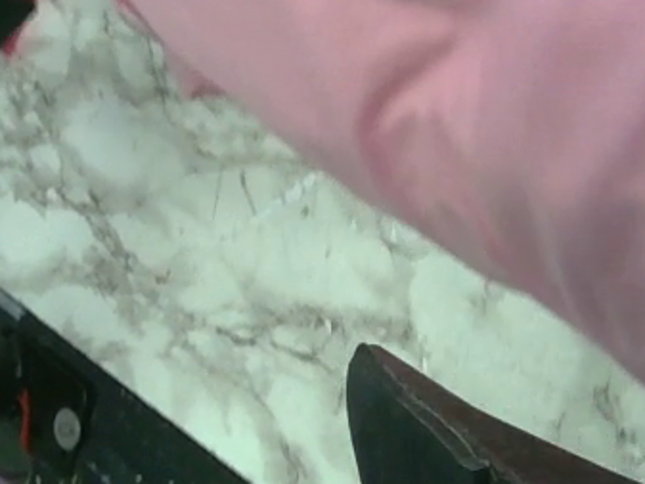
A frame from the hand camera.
Input: How far away from the viewer does the spot at pixel x=446, y=372 sit (m)?
Output: 0.372m
Input: In this picture, how far from the camera is the spot at pixel x=50, y=71 (m)?
Output: 0.579m
Input: The spot at pixel x=117, y=104 to the spot at pixel x=446, y=372, how far (m)?
Output: 0.281m
Input: Say the depth of the spot at pixel x=546, y=138. Measure in m.
Output: 0.161m
Input: What's the range from the camera to the spot at pixel x=18, y=232 (m)?
Output: 0.601m
Input: Please report the distance between the lens and the spot at pixel x=16, y=337. Measure in m.
Output: 0.581m
Input: Can you tell how far the spot at pixel x=410, y=257 is from the camera (m)?
Output: 0.386m
